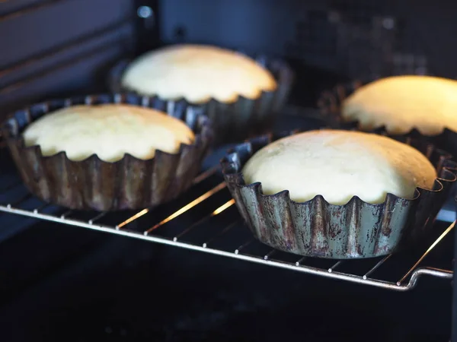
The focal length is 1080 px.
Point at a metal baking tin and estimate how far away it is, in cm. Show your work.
Location: (238, 110)
Edges: (110, 87), (283, 106)
Span in pixels = √((283 − 110)² + (106 − 87)²) = 174 px
Actual span ≈ 13.9 cm
Distance = focal length × actual span ÷ span in pixels = 1080 × 13.9 ÷ 174 = 86.3 cm
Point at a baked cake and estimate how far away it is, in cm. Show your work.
Location: (340, 166)
Edges: (245, 165), (434, 169)
Span in pixels = √((434 − 245)² + (169 − 165)²) = 189 px
Actual span ≈ 12.2 cm
Distance = focal length × actual span ÷ span in pixels = 1080 × 12.2 ÷ 189 = 69.7 cm
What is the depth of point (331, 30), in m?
0.91
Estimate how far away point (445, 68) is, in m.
0.88
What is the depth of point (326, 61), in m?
0.92
